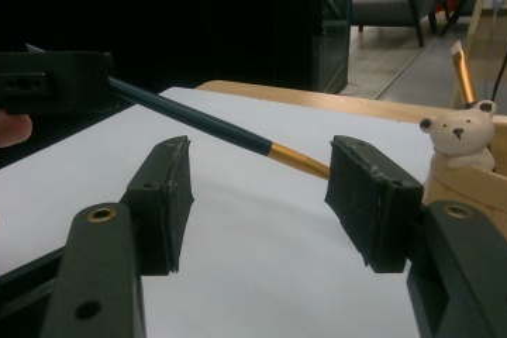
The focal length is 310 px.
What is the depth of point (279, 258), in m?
0.226
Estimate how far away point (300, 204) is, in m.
0.271
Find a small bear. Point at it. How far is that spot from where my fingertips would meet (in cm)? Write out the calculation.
Where the fingertips would meet: pixel (263, 186), depth ≈ 11.2 cm
Small bear: pixel (459, 130), depth ≈ 15.9 cm
Forward = object depth − fingertip depth = 15.9 − 11.2 = 4.7 cm
Right of the fingertips ≈ 10.6 cm
Down from the fingertips ≈ -2.7 cm
Distance = √(forward² + right² + down²) = √(4.7² + 10.6² + (-2.7)²) = 11.9 cm
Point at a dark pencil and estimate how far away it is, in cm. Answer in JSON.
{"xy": [176, 110], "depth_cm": 13.1}
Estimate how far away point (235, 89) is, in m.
0.585
